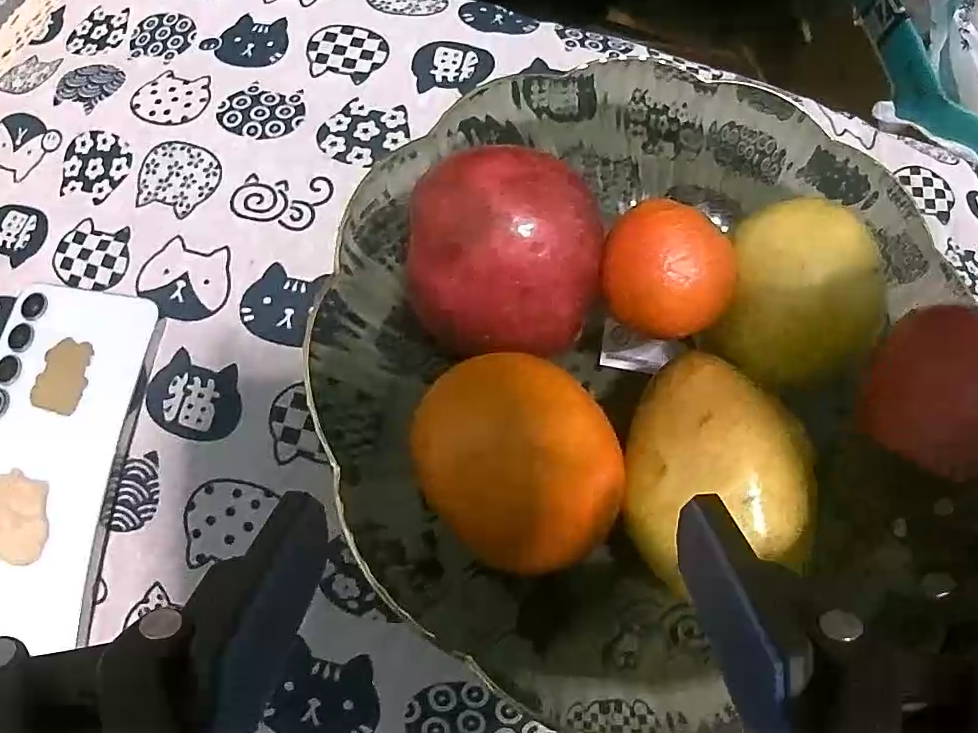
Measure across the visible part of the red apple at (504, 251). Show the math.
Physical size ≈ 5.9 cm
Edge pixels: (406, 245), (603, 258)
Size in the image = √((603 − 406)² + (258 − 245)²) = 197 px
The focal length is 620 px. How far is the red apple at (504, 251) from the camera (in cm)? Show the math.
Distance from the camera = focal length × physical size / size in the image = 620 × 5.9 / 197 = 18.6 cm
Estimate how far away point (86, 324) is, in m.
0.203
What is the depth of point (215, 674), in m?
0.064
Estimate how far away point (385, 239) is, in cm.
20.6
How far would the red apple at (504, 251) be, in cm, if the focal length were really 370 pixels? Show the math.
Distance from the camera = focal length × physical size / size in the image = 370 × 5.9 / 197 = 11.1 cm
